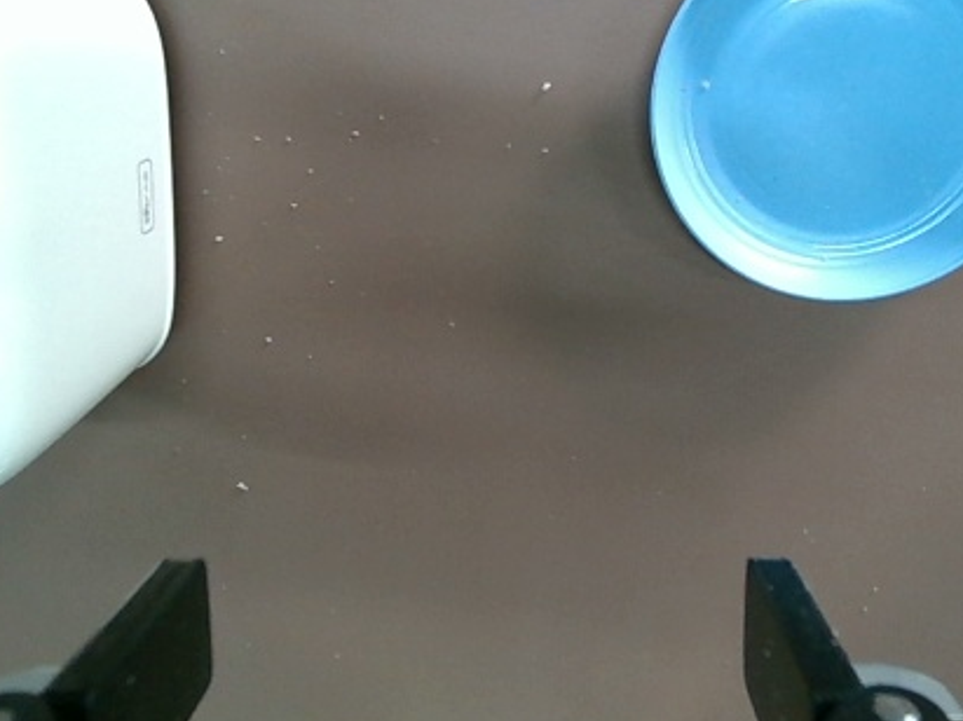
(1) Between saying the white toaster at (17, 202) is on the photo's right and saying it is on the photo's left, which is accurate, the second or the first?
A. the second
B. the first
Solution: A
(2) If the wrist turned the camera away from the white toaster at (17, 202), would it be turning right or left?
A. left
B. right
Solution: B
